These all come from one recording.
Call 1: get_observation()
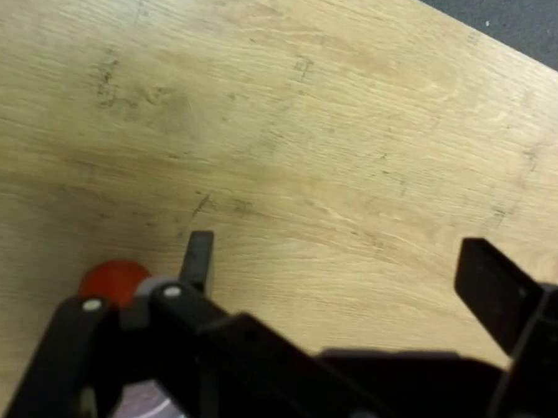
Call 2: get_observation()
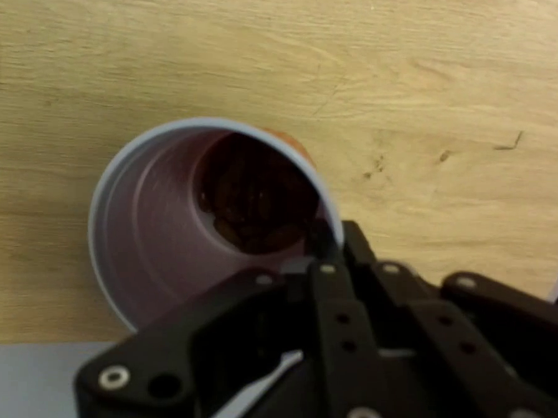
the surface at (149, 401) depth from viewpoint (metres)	0.08
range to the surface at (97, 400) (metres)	0.08
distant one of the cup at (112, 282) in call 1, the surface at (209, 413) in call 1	cup at (112, 282) in call 1
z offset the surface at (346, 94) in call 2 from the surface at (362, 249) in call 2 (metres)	0.26
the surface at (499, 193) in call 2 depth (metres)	0.52
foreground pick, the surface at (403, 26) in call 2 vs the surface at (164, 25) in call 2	surface at (164, 25) in call 2
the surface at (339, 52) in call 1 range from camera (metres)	0.35
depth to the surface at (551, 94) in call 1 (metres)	0.43
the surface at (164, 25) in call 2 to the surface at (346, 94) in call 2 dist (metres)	0.16
